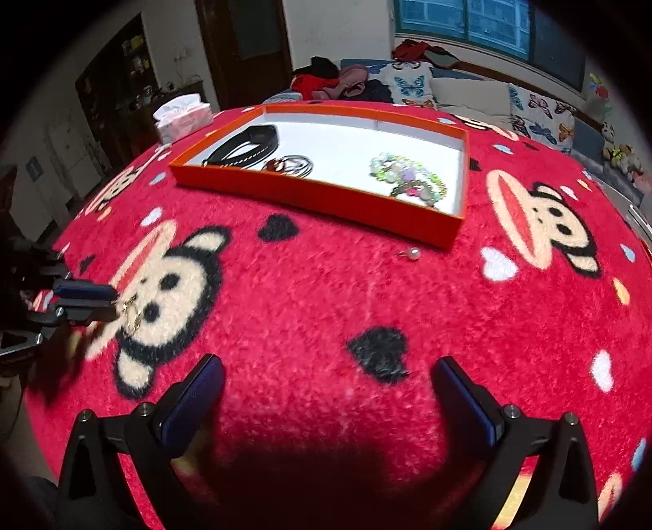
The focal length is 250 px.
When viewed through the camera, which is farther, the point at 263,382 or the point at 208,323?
the point at 208,323

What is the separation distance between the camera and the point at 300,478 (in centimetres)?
8.4

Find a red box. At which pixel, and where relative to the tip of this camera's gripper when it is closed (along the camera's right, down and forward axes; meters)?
(322, 194), offset (-0.004, -0.099, 0.041)

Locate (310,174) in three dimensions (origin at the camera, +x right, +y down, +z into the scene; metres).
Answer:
(-0.016, -0.102, 0.223)

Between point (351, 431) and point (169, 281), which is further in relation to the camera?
point (169, 281)

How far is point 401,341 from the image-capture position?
0.123 metres

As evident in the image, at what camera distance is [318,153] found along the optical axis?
24.9 cm

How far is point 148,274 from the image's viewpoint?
0.166 meters

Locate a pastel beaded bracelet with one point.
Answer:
[408,179]

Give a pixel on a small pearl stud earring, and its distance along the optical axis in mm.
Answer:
(413, 254), 154 mm

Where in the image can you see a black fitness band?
(245, 145)

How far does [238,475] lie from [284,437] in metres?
0.031

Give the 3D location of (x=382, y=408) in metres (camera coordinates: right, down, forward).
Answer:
(0.025, 0.058, 0.102)

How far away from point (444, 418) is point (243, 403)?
0.316 ft

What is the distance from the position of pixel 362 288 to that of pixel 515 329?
10.0cm

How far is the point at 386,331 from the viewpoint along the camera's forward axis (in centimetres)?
12.8

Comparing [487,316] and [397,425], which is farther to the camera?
[487,316]

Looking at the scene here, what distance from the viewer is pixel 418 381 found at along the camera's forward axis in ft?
0.356

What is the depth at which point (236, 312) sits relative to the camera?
13.9 cm

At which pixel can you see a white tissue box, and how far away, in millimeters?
(183, 116), 370 millimeters

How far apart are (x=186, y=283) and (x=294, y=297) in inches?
3.19

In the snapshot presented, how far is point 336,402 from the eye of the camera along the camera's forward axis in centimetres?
10.5
